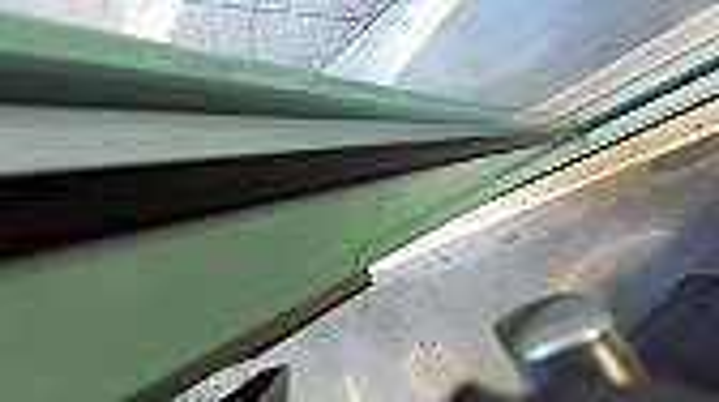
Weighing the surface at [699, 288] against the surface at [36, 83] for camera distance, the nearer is the surface at [36, 83].
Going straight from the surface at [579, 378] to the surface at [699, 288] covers 74.8 cm.
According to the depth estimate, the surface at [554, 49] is 93.1 cm from the camera.
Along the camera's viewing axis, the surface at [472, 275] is 114.0 cm out.
